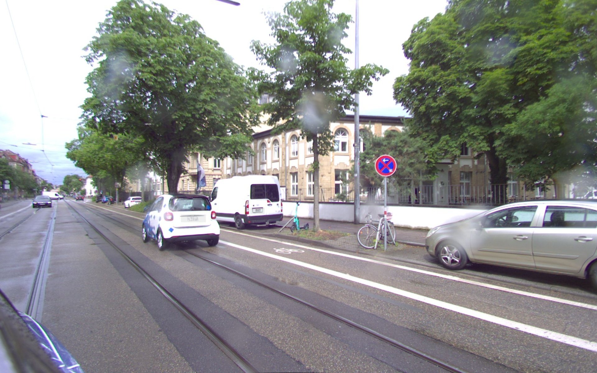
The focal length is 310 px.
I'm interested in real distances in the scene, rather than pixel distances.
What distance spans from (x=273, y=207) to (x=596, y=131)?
15.3 m

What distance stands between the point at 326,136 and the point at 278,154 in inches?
792

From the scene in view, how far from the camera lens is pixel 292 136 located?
1174 inches

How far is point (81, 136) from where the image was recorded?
199 feet

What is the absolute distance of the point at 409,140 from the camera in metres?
19.5

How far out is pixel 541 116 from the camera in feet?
45.1

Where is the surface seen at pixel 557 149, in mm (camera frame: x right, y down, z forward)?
(12827, -1684, 15090)

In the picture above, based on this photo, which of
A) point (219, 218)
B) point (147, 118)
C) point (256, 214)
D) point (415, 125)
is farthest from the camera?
point (147, 118)

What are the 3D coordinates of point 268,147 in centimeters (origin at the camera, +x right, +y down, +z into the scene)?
(-266, -397, 3299)

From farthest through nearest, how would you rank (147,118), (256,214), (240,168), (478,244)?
1. (240,168)
2. (147,118)
3. (256,214)
4. (478,244)

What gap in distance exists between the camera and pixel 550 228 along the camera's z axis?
530 centimetres

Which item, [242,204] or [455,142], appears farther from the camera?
[455,142]

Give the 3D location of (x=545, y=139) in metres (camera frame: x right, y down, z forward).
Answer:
(12.64, -2.26, 15.57)

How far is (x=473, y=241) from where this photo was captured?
6.23 metres

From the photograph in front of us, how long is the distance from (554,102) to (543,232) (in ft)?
38.0

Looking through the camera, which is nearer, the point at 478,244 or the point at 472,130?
the point at 478,244

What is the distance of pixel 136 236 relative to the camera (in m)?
11.3

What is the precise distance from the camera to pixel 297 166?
1143 inches

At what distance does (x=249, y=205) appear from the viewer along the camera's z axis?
1376 centimetres

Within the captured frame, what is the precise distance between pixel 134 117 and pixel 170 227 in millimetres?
25784

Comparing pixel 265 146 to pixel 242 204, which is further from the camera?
pixel 265 146

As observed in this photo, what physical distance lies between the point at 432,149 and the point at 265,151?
1869cm

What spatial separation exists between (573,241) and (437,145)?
15889 millimetres
